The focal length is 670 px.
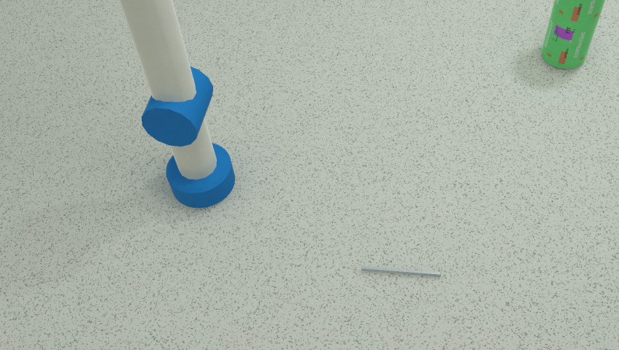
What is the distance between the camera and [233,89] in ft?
2.74

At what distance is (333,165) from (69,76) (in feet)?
1.26

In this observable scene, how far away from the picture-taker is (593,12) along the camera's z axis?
2.439 feet

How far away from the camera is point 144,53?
1.869 feet

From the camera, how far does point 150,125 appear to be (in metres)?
0.63

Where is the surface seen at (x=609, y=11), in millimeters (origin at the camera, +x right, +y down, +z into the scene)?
(392, -215, 874)

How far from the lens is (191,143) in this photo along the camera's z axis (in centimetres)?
64.2

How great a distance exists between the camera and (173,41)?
56.7 cm

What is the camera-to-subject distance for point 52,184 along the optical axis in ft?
2.50

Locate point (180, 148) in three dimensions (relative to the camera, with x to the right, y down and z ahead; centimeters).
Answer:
(-12.9, -2.7, 66.7)

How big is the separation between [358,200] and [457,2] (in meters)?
0.36

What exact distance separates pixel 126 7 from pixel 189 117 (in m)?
0.12

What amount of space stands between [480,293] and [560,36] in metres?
0.33

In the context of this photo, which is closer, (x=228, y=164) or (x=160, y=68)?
(x=160, y=68)

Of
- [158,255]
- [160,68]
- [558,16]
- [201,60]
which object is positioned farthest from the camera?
[201,60]

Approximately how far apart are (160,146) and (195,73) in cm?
17.2

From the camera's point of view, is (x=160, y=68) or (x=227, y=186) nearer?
(x=160, y=68)

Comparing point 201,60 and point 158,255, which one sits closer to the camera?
point 158,255

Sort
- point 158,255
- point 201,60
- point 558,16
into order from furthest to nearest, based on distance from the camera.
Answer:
point 201,60 → point 558,16 → point 158,255

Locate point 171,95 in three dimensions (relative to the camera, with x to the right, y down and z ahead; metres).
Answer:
(-0.126, -0.072, 0.607)

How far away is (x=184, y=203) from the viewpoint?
72.1 centimetres

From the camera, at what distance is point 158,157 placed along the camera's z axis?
2.543 ft
